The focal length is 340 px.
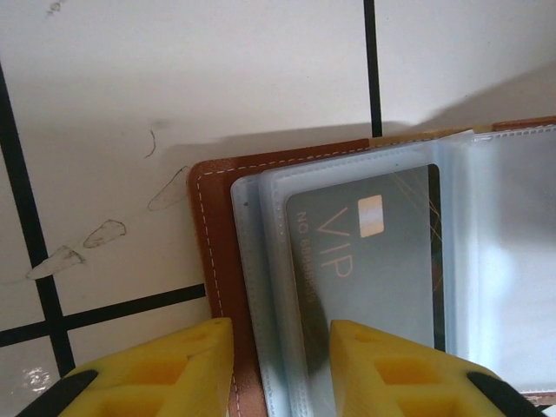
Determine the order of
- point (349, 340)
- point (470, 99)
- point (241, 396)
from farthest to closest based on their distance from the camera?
point (470, 99)
point (241, 396)
point (349, 340)

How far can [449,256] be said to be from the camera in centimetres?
11.1

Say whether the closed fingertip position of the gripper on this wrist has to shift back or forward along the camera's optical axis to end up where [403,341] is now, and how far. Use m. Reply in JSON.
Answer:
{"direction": "back", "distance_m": 0.018}

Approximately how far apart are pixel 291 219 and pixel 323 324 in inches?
1.24

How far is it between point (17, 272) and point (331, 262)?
7.7cm

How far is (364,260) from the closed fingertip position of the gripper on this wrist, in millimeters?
31

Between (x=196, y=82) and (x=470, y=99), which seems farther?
(x=470, y=99)

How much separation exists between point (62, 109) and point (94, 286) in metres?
0.04

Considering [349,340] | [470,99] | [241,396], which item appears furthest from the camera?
[470,99]

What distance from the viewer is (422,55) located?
0.11 meters

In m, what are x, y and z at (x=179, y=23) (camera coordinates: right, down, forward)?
(-0.025, -0.048, 0.087)

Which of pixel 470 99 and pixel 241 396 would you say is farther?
pixel 470 99

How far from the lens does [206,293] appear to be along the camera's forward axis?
0.10m

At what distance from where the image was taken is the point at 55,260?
0.275ft

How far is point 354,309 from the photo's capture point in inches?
3.83

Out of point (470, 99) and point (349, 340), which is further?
point (470, 99)

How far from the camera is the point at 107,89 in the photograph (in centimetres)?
8.3

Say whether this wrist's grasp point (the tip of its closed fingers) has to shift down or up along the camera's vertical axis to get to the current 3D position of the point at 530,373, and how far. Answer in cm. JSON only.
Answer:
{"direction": "down", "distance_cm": 2.5}

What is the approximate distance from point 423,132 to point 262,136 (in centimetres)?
5.8

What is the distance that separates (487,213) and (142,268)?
0.11 meters

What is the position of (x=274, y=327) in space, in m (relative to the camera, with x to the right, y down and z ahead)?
(0.000, 0.032, 0.093)

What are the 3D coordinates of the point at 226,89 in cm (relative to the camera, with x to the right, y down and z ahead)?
(-1.4, -3.3, 9.3)

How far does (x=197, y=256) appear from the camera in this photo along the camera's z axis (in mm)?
96

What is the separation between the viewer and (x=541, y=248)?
11.4 cm

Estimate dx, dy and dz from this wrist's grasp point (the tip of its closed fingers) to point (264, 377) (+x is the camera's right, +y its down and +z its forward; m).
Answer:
(-0.005, 0.013, 0.002)

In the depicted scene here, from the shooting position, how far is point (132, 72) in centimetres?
8.5

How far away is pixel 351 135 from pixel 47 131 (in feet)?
0.27
